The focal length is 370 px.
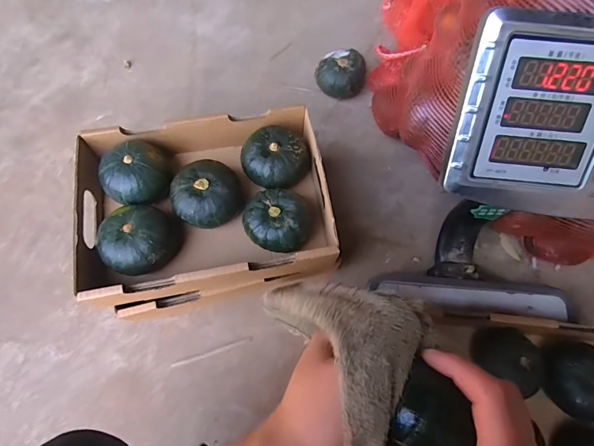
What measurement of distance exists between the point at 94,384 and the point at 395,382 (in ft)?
1.751

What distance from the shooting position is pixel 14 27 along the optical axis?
780mm

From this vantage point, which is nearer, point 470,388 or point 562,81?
point 470,388

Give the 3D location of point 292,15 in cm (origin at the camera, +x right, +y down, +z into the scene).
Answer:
(-0.9, -42.6, 76.2)

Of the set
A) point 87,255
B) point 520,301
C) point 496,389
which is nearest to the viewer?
point 496,389

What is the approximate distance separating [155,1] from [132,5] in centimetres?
5.3

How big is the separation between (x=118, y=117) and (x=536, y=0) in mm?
705

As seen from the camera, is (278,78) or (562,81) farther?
(278,78)

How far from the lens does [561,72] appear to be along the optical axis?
305mm

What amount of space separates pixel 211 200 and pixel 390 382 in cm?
31.9

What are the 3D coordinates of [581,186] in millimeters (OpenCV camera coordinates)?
(259, -33, 338)

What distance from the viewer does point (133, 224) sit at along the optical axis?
0.439 metres

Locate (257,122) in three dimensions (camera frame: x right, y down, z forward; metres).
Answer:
(-0.055, -0.141, 0.518)

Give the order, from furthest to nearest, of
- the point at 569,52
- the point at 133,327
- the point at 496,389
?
the point at 133,327 → the point at 569,52 → the point at 496,389

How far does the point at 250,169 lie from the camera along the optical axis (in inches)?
19.39

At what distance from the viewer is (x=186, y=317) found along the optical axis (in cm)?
58.8

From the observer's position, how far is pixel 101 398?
545 mm

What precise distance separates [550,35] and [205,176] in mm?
374

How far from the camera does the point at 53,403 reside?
55.5cm

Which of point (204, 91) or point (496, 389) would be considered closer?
point (496, 389)

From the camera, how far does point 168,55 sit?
0.773 meters

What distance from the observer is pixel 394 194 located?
26.61 inches

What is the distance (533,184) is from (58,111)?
0.814m
